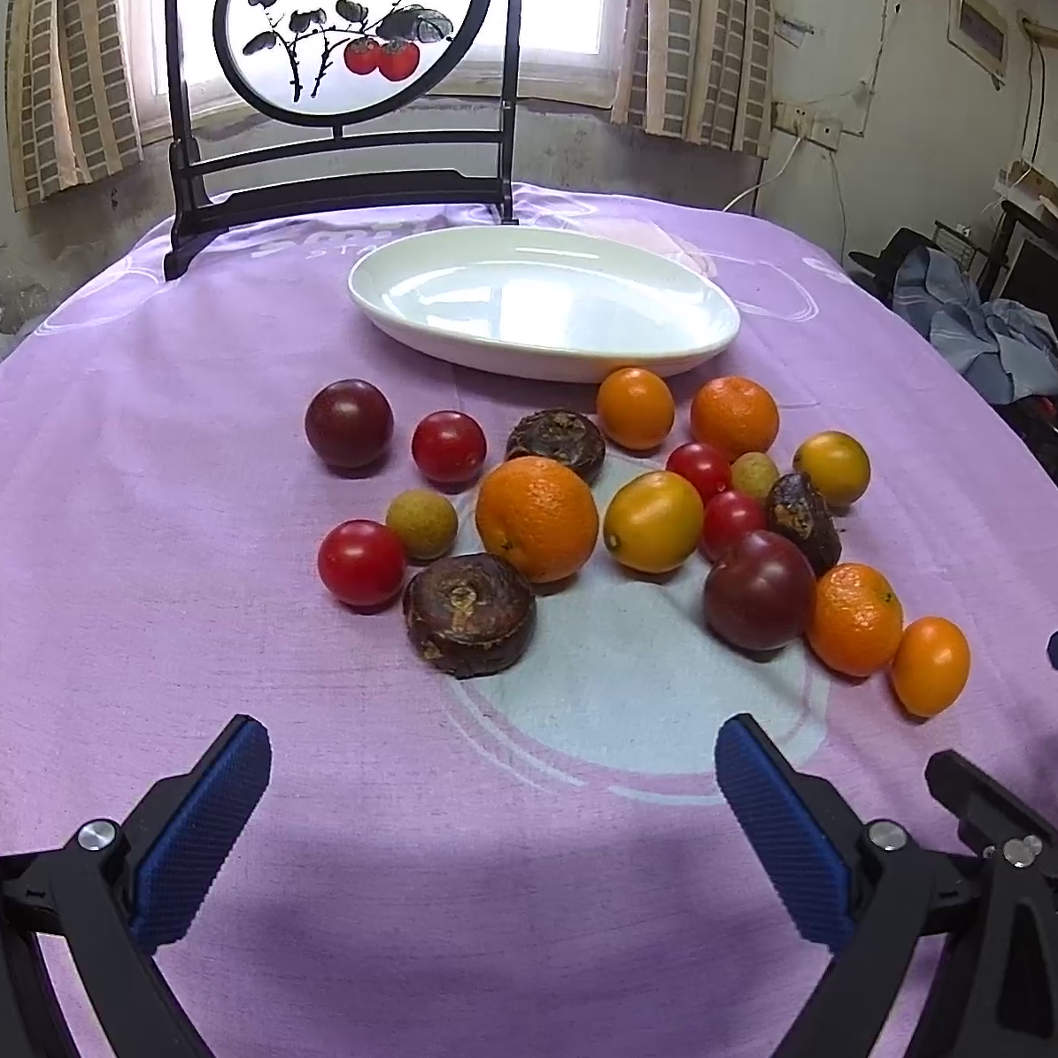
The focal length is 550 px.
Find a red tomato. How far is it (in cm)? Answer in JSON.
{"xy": [359, 556], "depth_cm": 17.4}
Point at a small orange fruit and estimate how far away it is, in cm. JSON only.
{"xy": [536, 516], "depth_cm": 17.7}
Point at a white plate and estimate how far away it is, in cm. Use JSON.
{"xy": [506, 300], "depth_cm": 34.7}
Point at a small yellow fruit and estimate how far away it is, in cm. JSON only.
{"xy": [422, 520], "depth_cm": 19.1}
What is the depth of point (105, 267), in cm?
92.3
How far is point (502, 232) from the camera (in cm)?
39.6
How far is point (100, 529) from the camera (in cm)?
20.6
